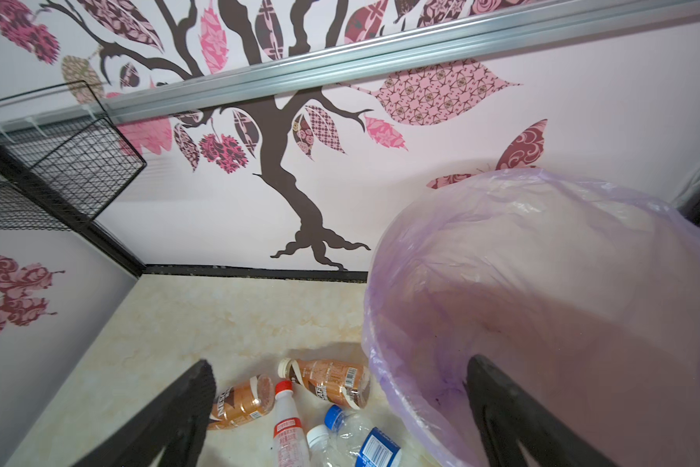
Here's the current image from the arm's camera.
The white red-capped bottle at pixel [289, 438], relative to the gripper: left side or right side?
Left.
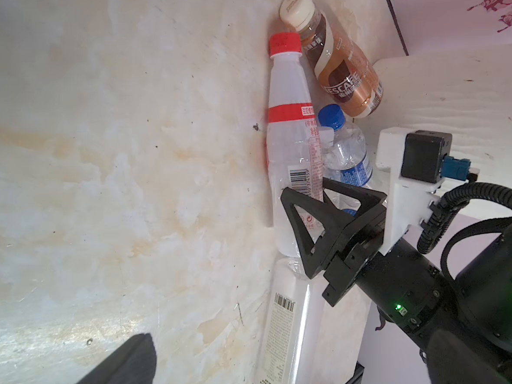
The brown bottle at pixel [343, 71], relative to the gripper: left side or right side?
Right.
